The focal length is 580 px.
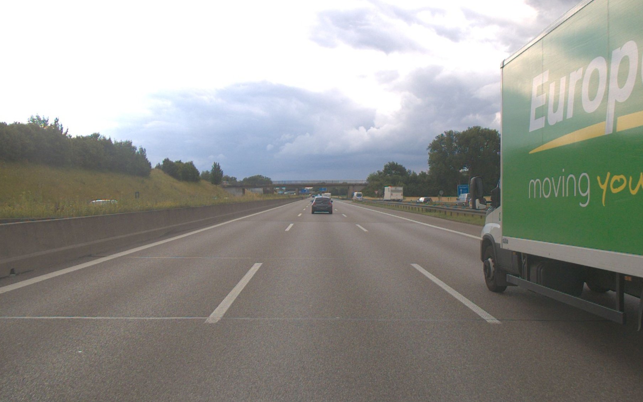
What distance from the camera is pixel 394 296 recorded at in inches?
348

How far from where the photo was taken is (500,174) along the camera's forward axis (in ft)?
25.6

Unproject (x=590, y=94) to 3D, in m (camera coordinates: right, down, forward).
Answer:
(2.62, -0.99, 5.57)

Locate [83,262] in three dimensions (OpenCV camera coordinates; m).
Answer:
(-5.29, 1.31, 12.90)

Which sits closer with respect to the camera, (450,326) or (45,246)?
(450,326)

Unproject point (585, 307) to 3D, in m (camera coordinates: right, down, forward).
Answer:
(2.68, 1.03, 5.84)

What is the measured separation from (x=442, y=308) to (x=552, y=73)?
320cm

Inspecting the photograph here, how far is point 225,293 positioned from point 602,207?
5.54 meters

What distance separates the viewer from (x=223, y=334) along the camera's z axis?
631cm

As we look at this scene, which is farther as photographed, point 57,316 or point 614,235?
point 57,316

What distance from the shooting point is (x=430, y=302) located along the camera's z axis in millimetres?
8369

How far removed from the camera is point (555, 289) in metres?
6.65

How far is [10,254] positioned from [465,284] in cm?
827

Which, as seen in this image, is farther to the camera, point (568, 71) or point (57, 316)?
point (57, 316)

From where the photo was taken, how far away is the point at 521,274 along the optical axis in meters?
8.18

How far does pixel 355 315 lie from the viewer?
24.4 feet

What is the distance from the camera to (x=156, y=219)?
20426mm

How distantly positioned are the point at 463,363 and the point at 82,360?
11.4 ft

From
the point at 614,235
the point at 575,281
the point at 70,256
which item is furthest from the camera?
the point at 70,256

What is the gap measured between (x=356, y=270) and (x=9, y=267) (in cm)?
653

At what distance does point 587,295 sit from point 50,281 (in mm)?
8593

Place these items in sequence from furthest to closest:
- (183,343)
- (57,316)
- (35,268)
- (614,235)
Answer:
(35,268)
(57,316)
(183,343)
(614,235)

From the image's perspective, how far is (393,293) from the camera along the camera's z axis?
29.7 feet
